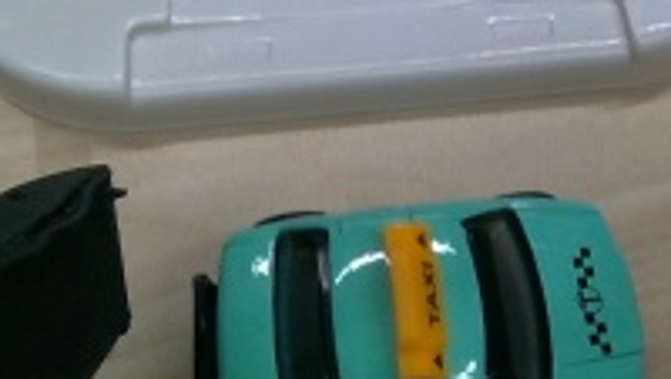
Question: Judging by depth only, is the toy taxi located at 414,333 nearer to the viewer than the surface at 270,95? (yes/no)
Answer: Yes

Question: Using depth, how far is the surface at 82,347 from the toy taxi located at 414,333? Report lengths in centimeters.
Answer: 4 cm

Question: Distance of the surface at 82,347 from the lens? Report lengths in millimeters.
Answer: 85 mm

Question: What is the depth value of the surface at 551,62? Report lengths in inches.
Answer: 5 in

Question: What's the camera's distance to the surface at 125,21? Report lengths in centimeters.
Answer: 14 cm

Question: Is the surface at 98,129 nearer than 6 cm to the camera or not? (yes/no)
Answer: No

